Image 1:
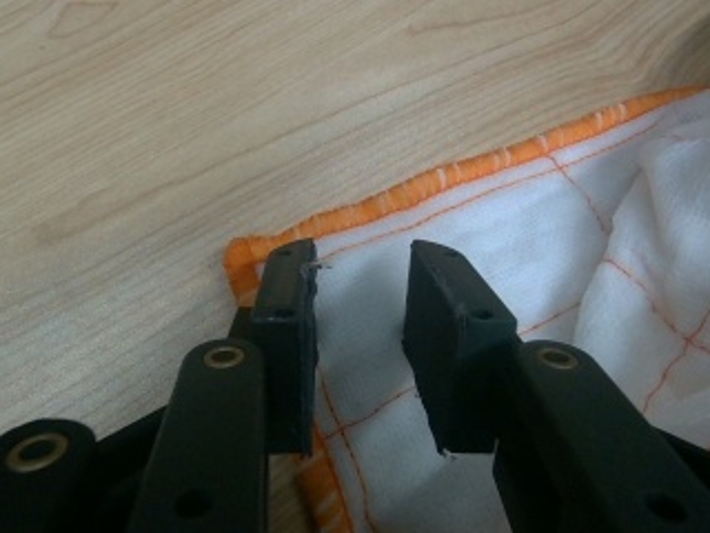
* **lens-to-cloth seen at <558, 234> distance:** 5.1 in
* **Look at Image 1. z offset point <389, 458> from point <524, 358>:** 1.3 in
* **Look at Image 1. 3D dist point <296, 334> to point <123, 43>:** 4.3 in
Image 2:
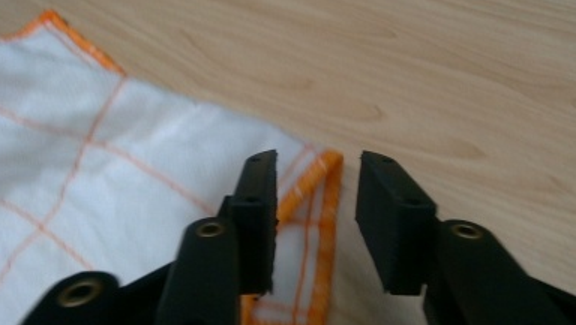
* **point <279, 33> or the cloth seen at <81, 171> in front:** the cloth seen at <81, 171>
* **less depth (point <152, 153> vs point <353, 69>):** point <152, 153>
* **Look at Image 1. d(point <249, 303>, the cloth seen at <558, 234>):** 3.2 in
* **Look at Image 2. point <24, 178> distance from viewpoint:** 6.1 in
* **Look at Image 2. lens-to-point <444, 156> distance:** 6.1 in
